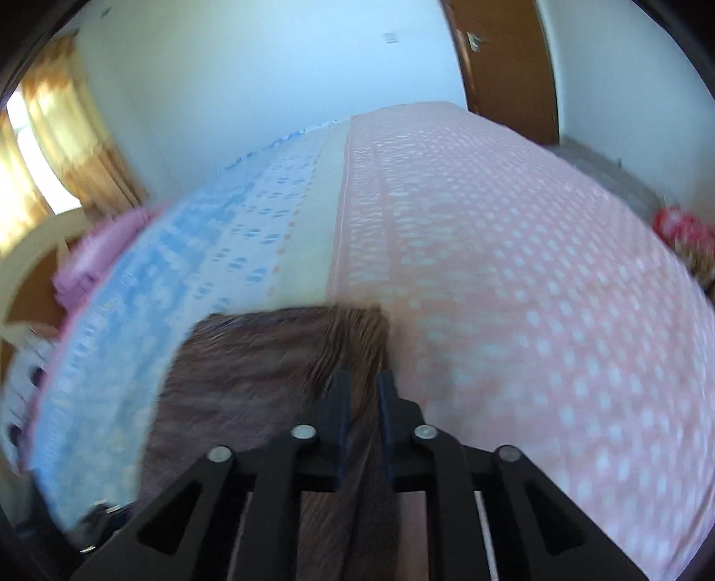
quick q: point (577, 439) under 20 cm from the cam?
yes
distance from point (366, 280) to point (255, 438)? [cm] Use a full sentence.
The real-world distance between point (366, 280) and point (255, 438) is approximately 15.0 cm.
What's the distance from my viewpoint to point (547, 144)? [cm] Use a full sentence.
Seen from the camera, point (547, 144) lies at a depth of 158.3 cm.
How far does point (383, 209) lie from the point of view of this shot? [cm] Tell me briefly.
The camera's distance to point (383, 209) comes out to 30.5 cm.
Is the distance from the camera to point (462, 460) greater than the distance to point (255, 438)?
no
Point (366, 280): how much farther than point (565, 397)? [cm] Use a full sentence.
Point (366, 280) is farther from the camera than point (565, 397) by 11.5 cm.
